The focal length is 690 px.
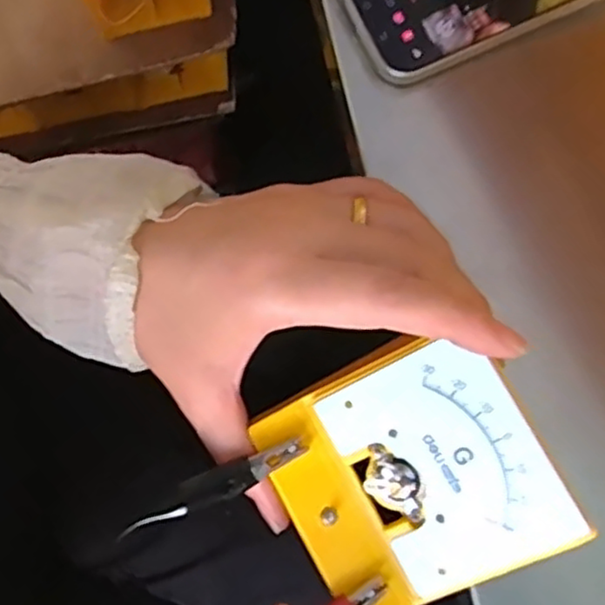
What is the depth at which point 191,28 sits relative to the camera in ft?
1.592

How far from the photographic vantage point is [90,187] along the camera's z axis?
261 mm

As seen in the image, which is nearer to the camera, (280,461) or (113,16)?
(280,461)

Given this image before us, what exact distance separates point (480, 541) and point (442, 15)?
0.206m

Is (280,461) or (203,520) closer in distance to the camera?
(280,461)

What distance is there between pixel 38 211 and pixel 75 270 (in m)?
0.027

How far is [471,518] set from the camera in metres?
0.239

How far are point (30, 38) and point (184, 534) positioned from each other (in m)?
0.357

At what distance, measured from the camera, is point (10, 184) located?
0.863 ft

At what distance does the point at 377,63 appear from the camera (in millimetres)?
291

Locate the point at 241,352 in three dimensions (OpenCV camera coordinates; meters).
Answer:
(-0.021, 0.017, 0.239)

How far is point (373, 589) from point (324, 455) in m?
0.047

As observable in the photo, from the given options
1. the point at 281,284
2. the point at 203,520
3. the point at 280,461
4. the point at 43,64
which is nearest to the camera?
the point at 281,284

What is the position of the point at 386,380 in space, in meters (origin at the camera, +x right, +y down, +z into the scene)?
(0.028, 0.026, 0.240)

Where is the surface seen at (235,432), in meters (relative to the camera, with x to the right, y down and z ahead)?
(-0.024, 0.046, 0.251)

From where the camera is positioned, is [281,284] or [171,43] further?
[171,43]

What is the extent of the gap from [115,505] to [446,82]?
0.338 m

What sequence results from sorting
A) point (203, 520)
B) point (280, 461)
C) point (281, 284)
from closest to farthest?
point (281, 284), point (280, 461), point (203, 520)

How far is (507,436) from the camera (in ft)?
0.761

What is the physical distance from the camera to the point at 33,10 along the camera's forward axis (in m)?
0.475

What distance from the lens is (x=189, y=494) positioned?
24.5 cm

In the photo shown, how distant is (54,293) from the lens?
0.837 feet

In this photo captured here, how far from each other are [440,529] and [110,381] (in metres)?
0.278
